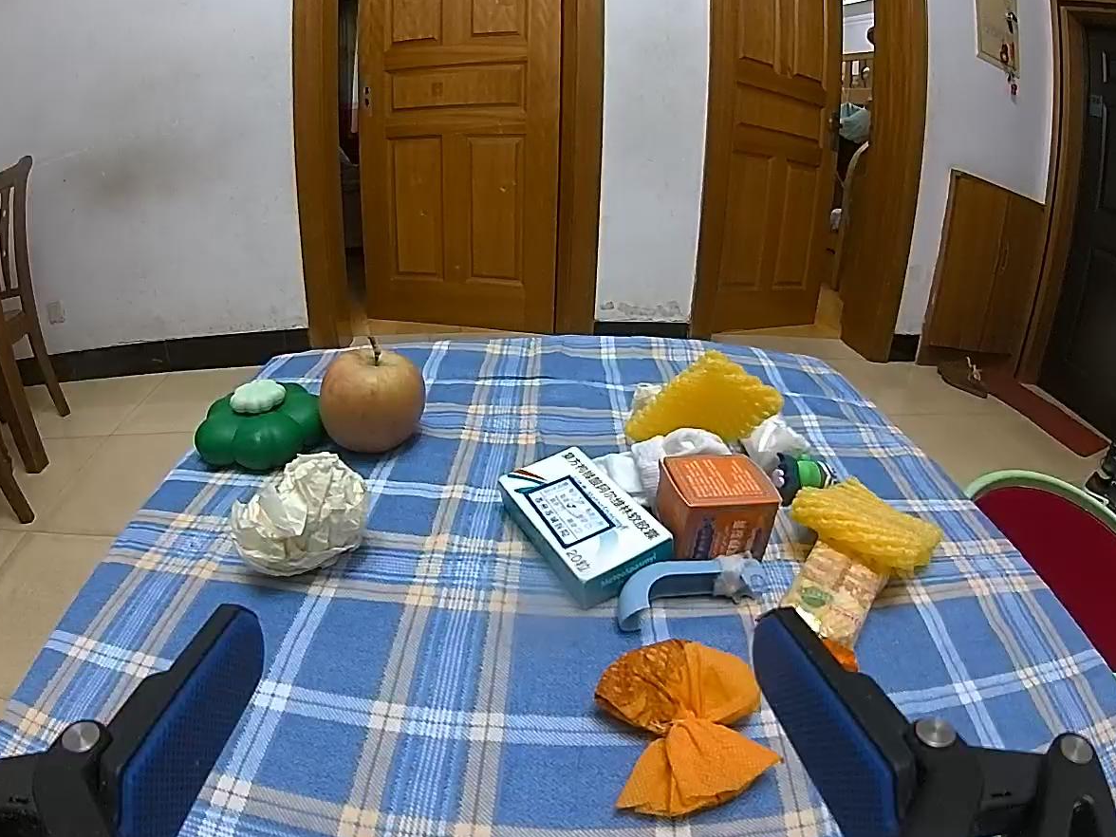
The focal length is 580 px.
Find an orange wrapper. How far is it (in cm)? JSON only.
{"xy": [674, 690], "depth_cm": 18.7}
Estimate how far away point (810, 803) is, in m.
0.16
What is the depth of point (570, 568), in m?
0.25
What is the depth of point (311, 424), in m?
0.37
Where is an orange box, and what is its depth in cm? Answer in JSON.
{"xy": [716, 505], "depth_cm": 24.9}
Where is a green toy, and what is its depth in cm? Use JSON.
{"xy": [252, 441], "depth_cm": 33.9}
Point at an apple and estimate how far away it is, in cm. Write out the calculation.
Pixel: (374, 390)
Opposite edges: (325, 373), (415, 427)
Span in pixels = sqrt((415 - 325)^2 + (427 - 373)^2) = 105 px
Real span ≈ 6.6 cm
Distance from the camera = focal length * real span / span in pixels = 580 * 6.6 / 105 = 36.5 cm
